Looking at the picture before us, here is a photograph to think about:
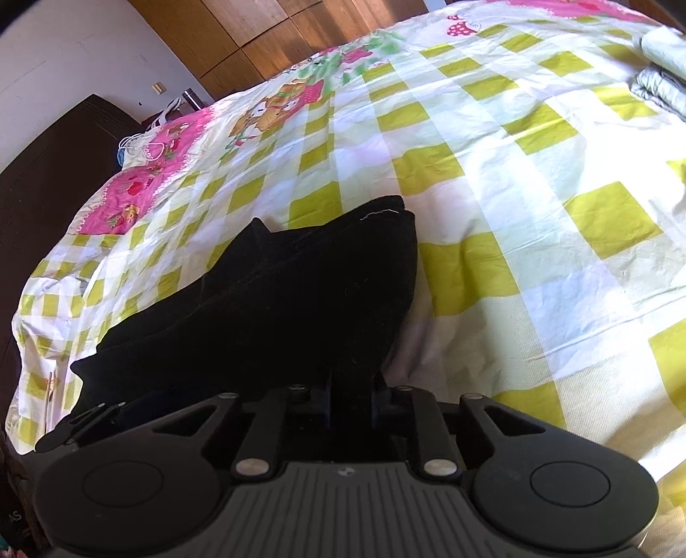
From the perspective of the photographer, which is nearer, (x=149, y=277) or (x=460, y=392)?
(x=460, y=392)

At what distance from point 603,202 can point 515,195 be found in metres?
0.066

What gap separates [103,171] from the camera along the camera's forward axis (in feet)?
3.314

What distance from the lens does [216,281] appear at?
0.275 m

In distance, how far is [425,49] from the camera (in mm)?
433

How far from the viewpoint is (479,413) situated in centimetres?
7.5

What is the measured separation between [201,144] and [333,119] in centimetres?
63.9

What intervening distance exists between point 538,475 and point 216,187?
0.562 m

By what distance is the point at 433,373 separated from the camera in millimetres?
161

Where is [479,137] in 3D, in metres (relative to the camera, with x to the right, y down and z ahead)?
(0.118, -0.137, 0.235)

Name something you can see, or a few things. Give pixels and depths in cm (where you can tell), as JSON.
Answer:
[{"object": "checked bedsheet", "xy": [535, 215], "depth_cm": 17.7}, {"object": "black pants", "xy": [299, 301]}]

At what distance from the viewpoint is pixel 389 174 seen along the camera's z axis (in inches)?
10.32

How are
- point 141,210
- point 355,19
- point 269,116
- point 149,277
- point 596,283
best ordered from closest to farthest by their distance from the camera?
point 596,283, point 149,277, point 269,116, point 141,210, point 355,19

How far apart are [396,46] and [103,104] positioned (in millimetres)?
1465

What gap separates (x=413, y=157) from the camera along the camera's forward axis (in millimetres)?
261

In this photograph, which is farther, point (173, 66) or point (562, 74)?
point (173, 66)

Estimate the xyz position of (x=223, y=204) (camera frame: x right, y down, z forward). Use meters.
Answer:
(-0.170, -0.129, 0.419)

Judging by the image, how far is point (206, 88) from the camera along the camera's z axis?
191.6 cm
